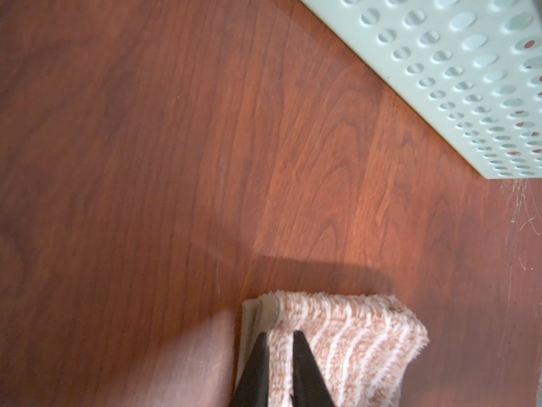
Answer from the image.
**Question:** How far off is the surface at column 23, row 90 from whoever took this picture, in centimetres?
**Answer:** 7.8 cm or so.

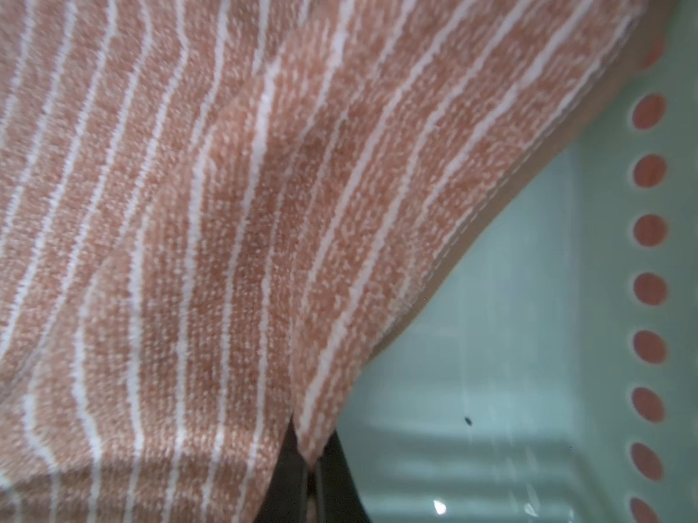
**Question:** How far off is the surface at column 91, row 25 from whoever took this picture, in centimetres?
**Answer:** 8.1 cm or so.

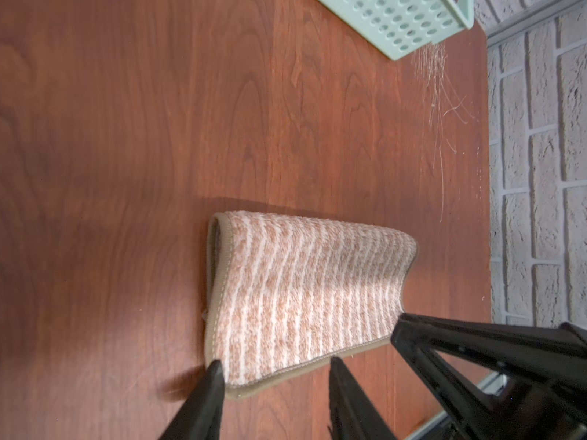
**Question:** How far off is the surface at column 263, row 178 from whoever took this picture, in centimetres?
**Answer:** 19.7 cm or so.

